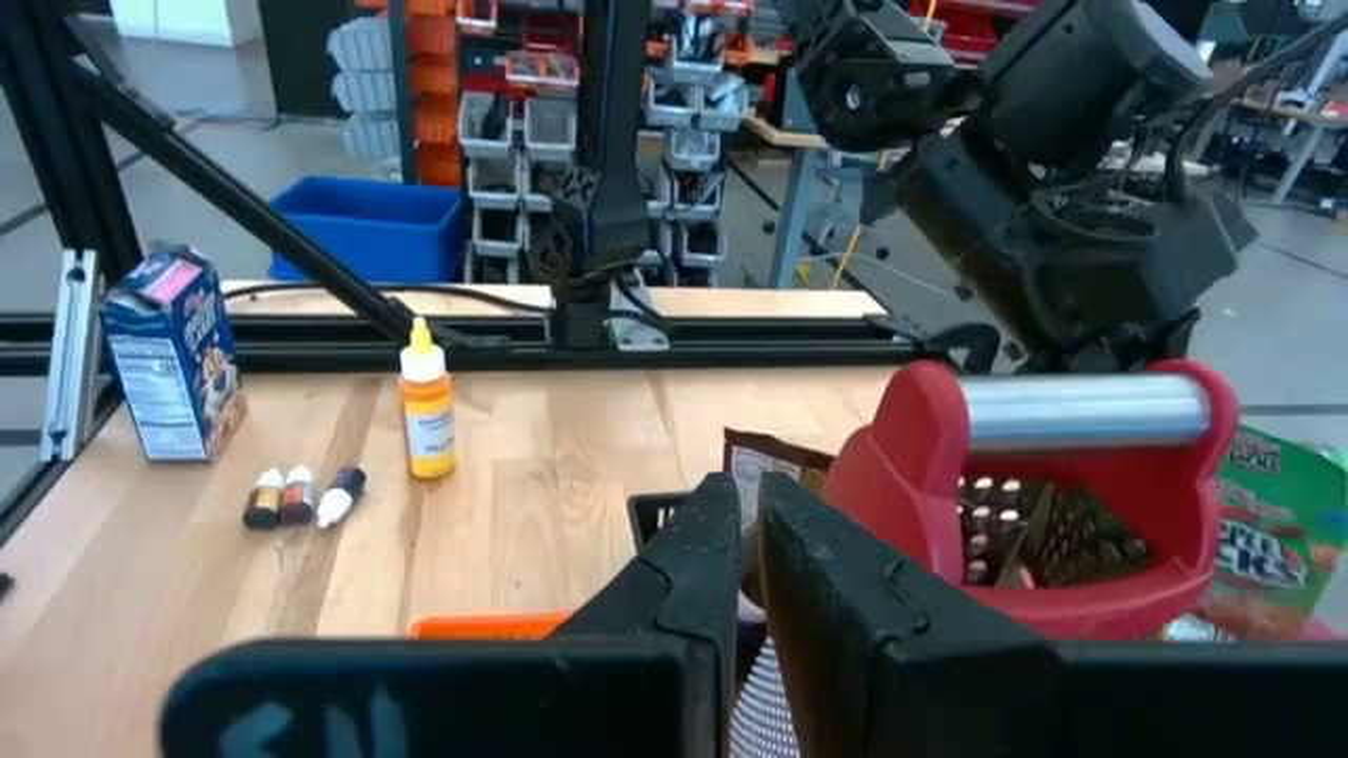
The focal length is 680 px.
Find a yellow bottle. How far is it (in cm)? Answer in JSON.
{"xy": [428, 401], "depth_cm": 45.2}
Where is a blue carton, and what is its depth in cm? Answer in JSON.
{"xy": [167, 352], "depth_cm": 42.2}
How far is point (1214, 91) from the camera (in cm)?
29.0
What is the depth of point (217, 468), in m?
0.468
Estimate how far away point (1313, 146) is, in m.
5.049
